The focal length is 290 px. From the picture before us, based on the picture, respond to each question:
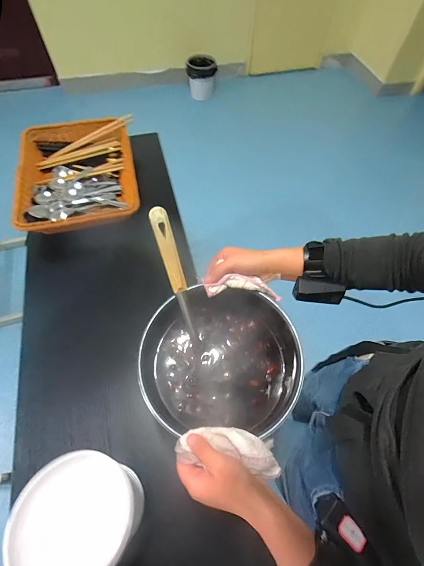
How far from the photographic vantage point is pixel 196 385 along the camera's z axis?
44.6 centimetres

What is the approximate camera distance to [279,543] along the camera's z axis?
0.279m

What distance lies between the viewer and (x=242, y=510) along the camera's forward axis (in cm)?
29.8

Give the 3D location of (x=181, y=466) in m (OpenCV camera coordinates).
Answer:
(-0.037, 0.217, 0.338)

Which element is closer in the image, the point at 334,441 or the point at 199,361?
the point at 334,441

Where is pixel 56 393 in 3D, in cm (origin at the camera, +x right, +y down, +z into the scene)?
(-31.0, 22.0, 56.8)

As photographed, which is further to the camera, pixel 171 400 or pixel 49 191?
pixel 49 191

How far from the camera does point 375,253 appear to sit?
419mm

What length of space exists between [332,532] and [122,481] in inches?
9.00

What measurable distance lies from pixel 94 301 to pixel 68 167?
18.97 inches

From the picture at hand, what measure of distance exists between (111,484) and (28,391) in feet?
1.165

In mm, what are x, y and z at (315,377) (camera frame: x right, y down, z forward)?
(240, 219, 661)

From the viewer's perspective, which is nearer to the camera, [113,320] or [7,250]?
[113,320]

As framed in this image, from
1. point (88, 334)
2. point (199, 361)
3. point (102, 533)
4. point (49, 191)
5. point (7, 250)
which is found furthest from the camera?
point (7, 250)

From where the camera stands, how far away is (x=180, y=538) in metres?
0.475

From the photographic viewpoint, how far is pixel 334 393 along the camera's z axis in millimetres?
481

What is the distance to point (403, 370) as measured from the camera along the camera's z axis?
346 mm

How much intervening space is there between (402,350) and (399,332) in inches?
9.46

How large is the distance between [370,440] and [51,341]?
606 mm

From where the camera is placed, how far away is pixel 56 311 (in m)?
0.643

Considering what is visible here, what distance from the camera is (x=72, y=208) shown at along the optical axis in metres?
0.749

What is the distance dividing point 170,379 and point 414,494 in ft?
1.034

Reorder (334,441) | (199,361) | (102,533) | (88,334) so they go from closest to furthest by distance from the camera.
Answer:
(102,533)
(334,441)
(199,361)
(88,334)
